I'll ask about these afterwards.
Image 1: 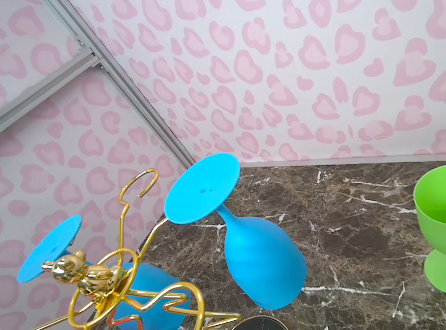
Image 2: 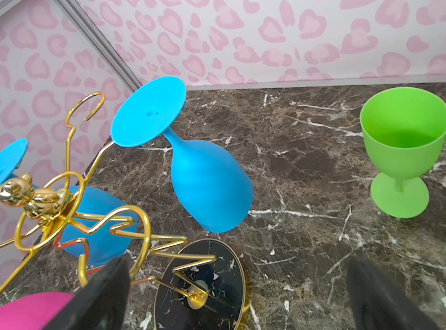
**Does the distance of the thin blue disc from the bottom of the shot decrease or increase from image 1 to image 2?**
increase

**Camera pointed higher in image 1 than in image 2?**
yes

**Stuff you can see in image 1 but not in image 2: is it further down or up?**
up

